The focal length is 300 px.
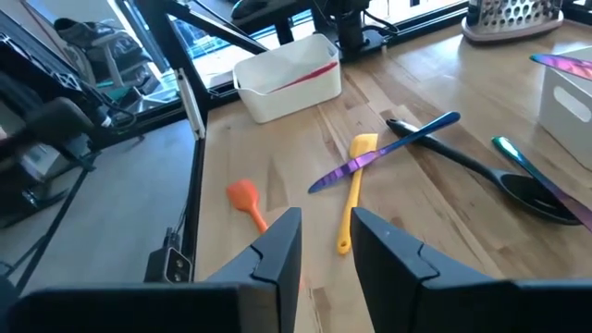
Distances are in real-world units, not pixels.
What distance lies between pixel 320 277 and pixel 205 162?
1.034ft

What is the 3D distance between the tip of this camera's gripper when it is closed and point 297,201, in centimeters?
30.1

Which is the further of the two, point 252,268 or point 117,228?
point 117,228

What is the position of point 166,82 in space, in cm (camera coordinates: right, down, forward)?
(-145.4, -90.1, 320.0)

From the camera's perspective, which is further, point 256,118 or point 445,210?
point 256,118

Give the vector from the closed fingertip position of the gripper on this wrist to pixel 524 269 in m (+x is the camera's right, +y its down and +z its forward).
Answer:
(0.195, 0.077, 0.162)

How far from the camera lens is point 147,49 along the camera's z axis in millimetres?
2420

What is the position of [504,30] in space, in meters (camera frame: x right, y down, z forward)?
(0.371, -0.248, 0.540)

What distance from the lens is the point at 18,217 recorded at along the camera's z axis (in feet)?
6.996

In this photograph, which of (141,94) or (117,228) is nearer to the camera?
(117,228)

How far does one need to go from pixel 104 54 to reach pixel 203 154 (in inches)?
85.39

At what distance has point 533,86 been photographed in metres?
0.448

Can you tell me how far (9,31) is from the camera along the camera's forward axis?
2.268m

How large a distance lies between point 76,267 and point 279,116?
1.691 meters

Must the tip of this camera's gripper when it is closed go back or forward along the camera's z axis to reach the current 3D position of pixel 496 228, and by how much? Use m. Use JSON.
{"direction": "forward", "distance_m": 0.197}

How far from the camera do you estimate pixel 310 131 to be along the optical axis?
0.517 metres

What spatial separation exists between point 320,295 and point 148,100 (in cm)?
282.1

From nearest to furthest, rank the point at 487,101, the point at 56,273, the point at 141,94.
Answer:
the point at 487,101
the point at 56,273
the point at 141,94

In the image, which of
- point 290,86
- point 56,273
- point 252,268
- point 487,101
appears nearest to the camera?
point 252,268

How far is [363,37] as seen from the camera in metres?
0.658

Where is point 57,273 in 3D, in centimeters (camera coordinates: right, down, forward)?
(-132.5, 58.2, 159.9)

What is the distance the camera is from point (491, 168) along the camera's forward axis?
0.341 metres

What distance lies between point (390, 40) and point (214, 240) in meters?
0.555

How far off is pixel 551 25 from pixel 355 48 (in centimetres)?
34.8

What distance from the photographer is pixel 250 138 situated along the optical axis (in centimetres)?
55.3

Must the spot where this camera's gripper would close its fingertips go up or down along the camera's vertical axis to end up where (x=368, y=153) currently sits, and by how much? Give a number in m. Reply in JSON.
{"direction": "up", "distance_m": 0.037}

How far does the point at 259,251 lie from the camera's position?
6.9cm
